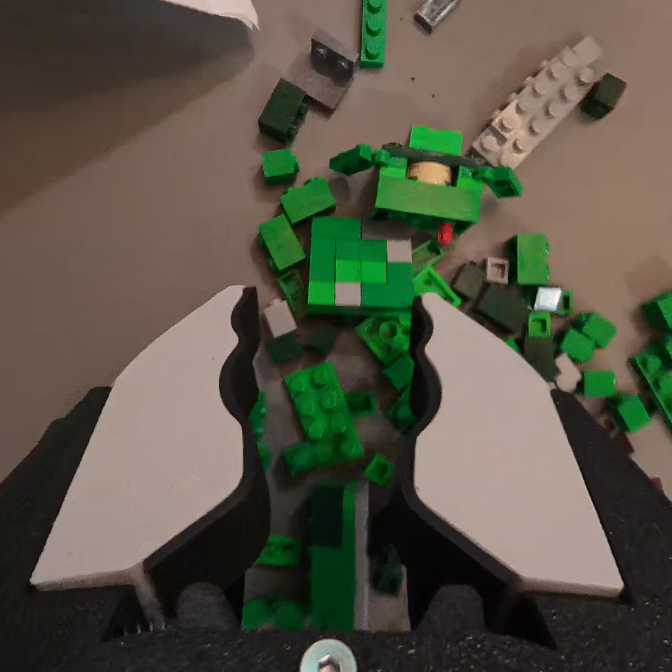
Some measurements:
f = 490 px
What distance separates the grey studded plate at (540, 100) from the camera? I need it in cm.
16.1 centimeters

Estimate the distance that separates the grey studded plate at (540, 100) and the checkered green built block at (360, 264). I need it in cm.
8.3 centimeters

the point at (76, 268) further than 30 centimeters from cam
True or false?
false

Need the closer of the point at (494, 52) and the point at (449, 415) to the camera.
the point at (449, 415)

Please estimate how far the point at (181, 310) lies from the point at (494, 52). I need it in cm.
13.8 centimeters

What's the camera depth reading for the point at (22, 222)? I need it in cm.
15.9 centimeters

